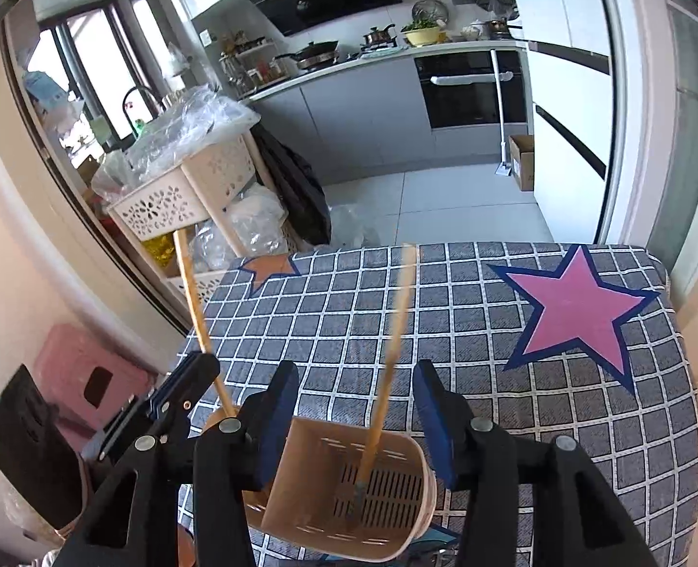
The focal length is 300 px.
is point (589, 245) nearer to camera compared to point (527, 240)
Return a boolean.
True
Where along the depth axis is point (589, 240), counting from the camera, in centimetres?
65.9 centimeters
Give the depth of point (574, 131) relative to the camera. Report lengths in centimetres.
60.6 centimeters
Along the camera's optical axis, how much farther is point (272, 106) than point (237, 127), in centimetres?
103.3 centimeters
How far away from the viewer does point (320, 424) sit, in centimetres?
18.1 centimeters
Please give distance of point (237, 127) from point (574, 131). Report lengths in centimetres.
90.9 centimeters
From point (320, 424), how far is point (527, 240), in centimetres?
124.0 centimeters
